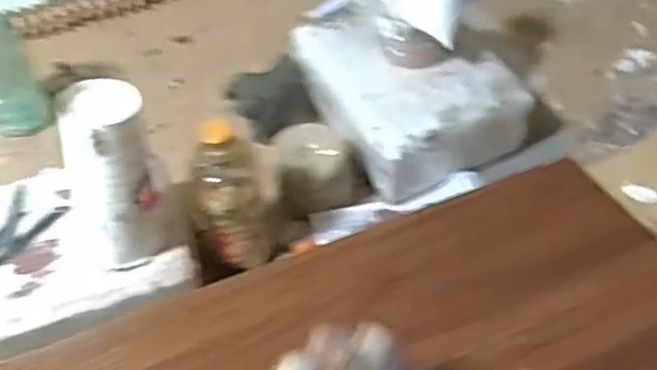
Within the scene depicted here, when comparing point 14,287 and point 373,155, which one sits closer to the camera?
point 14,287

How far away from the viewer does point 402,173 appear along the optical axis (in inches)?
32.62

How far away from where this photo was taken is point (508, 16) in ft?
3.65

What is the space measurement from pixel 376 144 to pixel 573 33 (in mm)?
463

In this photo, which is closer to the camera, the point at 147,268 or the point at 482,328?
the point at 482,328

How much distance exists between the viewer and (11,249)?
0.71m

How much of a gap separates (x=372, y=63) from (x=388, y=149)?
0.13 metres

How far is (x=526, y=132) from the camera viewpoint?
0.89m

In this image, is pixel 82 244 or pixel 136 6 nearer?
pixel 82 244

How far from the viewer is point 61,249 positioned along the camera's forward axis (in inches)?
27.80

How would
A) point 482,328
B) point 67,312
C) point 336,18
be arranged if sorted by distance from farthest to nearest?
point 336,18
point 67,312
point 482,328

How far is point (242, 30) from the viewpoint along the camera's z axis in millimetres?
1262

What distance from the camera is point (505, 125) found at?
855 millimetres

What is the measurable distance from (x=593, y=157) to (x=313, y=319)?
1.811ft

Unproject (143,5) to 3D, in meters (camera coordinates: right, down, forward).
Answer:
(-0.295, -0.284, 1.142)

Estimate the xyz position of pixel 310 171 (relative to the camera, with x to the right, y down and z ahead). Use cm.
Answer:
(-2.1, -1.5, 81.5)

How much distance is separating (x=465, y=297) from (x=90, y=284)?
0.37 metres

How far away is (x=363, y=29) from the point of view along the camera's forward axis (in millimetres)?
927

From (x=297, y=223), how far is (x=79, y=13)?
21.38 inches

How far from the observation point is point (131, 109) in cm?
58.8

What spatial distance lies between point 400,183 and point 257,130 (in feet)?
0.68

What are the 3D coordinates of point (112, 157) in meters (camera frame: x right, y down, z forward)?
(-0.185, -0.023, 0.603)

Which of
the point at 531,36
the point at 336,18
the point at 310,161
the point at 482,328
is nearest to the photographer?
the point at 482,328
